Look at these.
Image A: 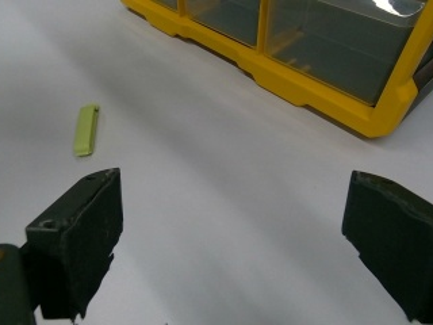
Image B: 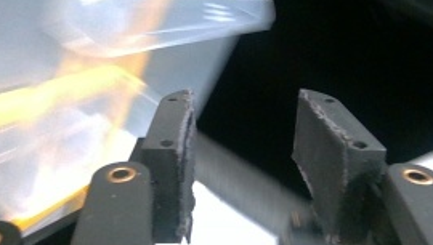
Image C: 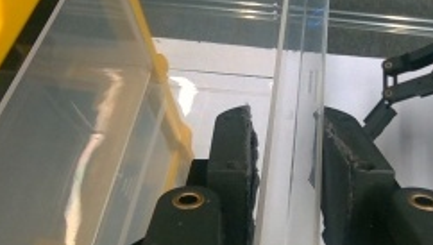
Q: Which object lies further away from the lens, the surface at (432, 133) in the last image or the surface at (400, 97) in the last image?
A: It's the surface at (432, 133) in the last image.
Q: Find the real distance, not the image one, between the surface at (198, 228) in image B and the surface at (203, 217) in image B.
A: Around 18 millimeters.
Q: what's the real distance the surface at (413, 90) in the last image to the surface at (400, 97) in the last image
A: Around 12 millimeters, point to point.
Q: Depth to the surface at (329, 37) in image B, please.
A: That's 882 millimeters.
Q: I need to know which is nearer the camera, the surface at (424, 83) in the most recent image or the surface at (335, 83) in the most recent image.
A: The surface at (424, 83) in the most recent image is nearer the lens.
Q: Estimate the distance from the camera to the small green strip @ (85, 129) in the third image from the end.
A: 254 millimeters.
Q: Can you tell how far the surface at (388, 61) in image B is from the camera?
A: Estimated at 854 millimeters.
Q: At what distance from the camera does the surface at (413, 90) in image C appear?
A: It's about 282 millimeters away.
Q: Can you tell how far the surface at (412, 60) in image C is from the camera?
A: The camera is 285 millimeters from the surface at (412, 60) in image C.
